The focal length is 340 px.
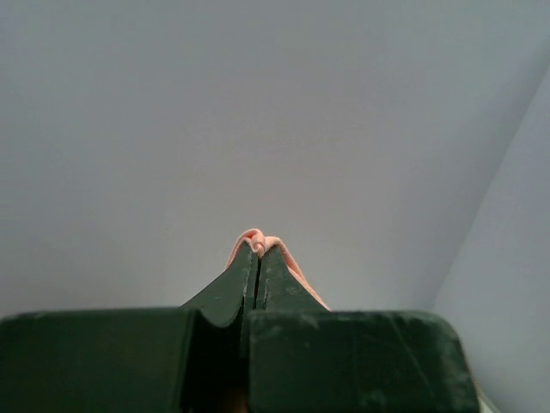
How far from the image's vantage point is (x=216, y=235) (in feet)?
2.430

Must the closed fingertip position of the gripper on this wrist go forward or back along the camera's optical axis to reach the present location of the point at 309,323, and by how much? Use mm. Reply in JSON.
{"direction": "back", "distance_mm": 116}

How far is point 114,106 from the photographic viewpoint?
1.802 feet

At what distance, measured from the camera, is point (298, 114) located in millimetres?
643

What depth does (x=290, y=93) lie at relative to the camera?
2.025 feet

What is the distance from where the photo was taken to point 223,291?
0.090 metres

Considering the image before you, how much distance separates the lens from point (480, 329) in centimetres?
95.0

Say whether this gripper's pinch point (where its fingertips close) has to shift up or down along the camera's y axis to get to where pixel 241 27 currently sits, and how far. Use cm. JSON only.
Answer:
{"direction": "up", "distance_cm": 31.1}

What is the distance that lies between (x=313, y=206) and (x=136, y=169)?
381 mm

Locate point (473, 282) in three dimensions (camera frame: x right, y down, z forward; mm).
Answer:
(570, 207, 968)

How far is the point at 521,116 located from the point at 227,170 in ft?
2.357

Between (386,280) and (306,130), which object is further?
(386,280)

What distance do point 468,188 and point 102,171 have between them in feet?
2.845

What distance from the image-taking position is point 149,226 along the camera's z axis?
685mm

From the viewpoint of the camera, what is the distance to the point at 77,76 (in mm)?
512

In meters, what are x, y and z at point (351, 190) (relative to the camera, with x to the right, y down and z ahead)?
(0.170, -0.048, 0.779)

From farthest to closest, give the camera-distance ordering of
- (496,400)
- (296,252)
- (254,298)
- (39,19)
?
(496,400) → (296,252) → (39,19) → (254,298)

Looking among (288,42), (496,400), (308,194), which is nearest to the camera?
(288,42)

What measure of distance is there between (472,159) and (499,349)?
1.706 ft

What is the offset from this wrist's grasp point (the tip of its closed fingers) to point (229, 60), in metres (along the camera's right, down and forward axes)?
(-0.075, -0.267, 0.408)

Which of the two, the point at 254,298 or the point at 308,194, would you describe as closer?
the point at 254,298

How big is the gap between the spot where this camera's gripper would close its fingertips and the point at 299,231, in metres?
0.655

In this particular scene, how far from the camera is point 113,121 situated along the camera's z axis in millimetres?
561

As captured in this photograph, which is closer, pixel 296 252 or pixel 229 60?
pixel 229 60

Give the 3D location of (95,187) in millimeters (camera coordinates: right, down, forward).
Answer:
(-333, -44, 613)

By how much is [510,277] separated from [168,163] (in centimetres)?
88.2

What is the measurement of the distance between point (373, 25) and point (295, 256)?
52.3 cm
